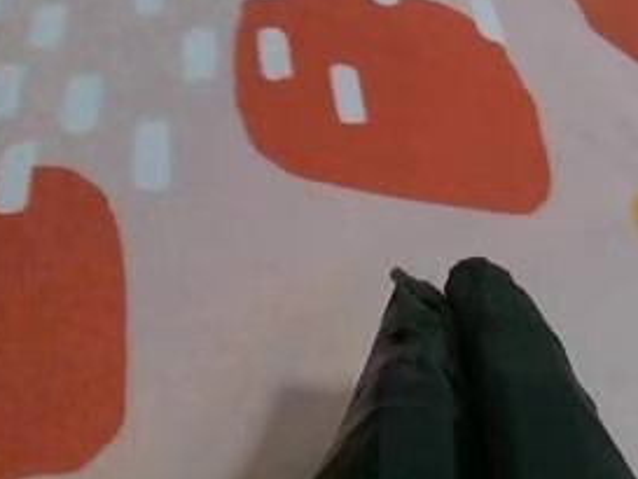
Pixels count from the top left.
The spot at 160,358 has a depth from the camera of 13.5 cm.
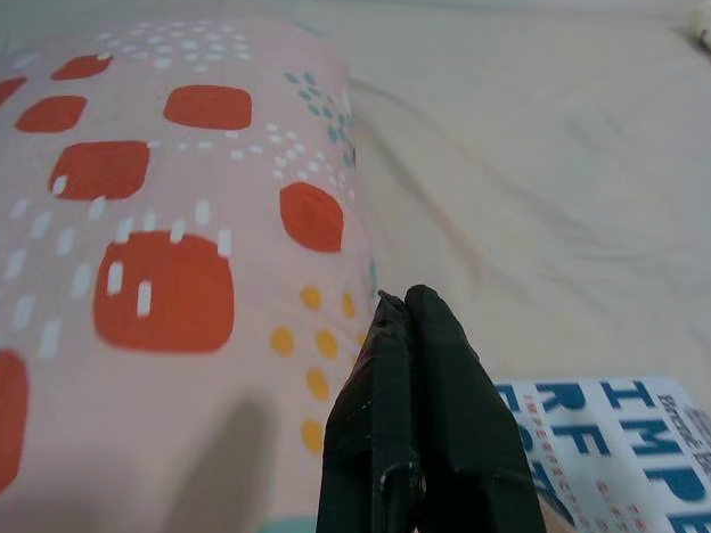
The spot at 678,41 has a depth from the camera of 83.5 cm.
